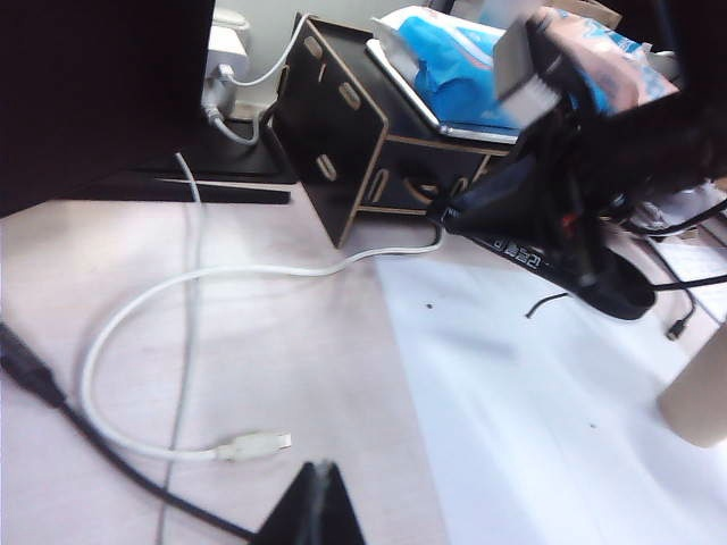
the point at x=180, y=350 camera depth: 12.2 in.
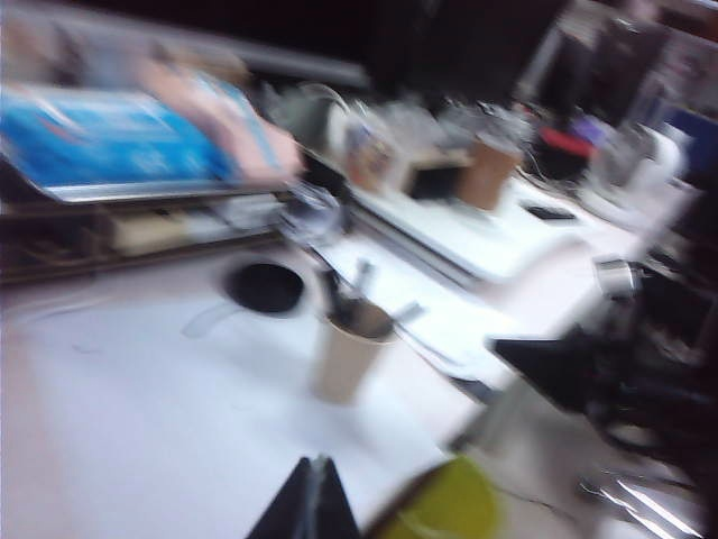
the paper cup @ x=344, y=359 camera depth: 18.8 in.
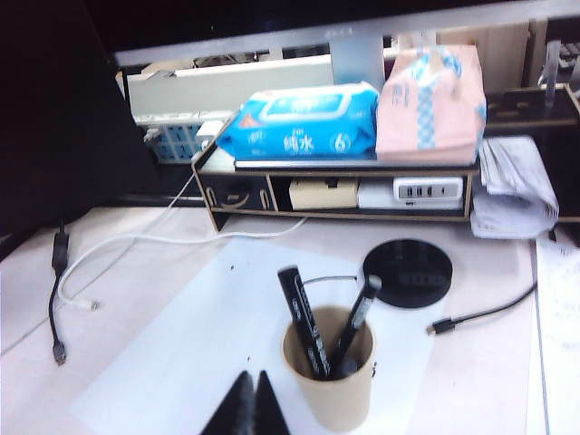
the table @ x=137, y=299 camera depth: 21.1 in.
